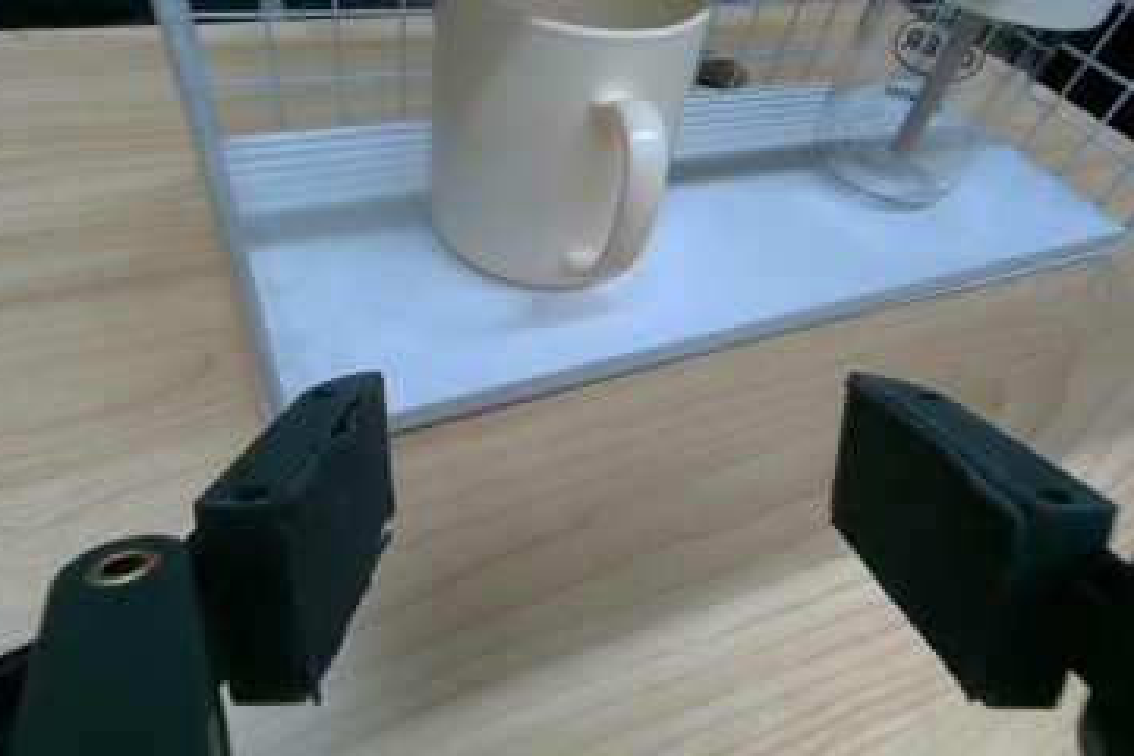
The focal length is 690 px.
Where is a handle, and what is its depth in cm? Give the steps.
Position in the image: (625, 111)
Opposite edges: (603, 279), (639, 100)
Size in the image = sqrt((639 - 603)^2 + (279 - 100)^2) = 183 px
Physical size: about 5.0 cm
Distance = focal length * physical size / size in the image = 690 * 5.0 / 183 = 18.9 cm
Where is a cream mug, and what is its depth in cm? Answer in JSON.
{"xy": [562, 70], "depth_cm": 17.8}
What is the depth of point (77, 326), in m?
0.222
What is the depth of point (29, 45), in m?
0.320
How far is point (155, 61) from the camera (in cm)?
32.6
